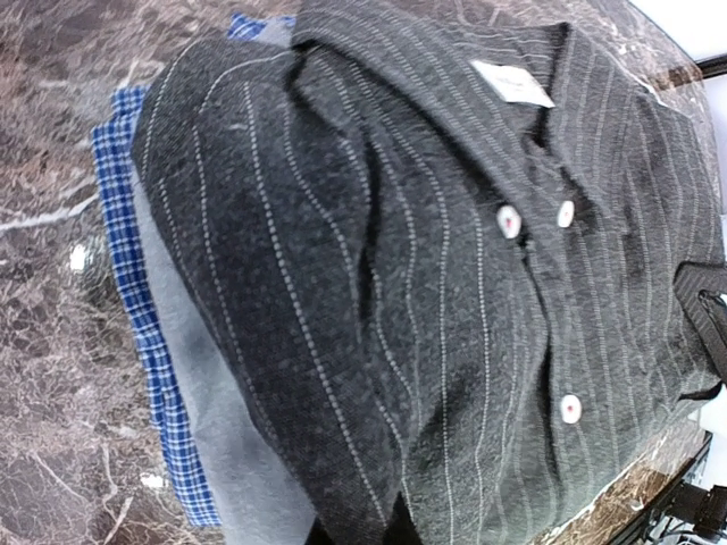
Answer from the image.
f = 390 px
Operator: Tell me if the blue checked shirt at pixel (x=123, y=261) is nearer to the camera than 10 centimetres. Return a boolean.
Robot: False
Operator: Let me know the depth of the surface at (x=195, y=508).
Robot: 16 centimetres
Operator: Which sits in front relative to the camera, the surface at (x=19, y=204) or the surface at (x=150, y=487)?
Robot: The surface at (x=19, y=204)
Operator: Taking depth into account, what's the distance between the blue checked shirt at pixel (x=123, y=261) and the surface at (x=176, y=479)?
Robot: 10 centimetres
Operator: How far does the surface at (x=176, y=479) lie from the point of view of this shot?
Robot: 15 centimetres
